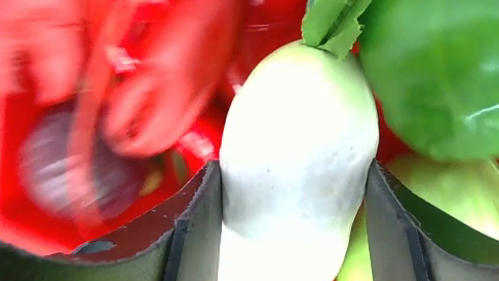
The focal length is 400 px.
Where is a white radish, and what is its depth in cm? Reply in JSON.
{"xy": [299, 148], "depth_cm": 12.3}
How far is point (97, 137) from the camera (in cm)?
19.1
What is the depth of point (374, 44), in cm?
13.8
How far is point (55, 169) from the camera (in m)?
0.19
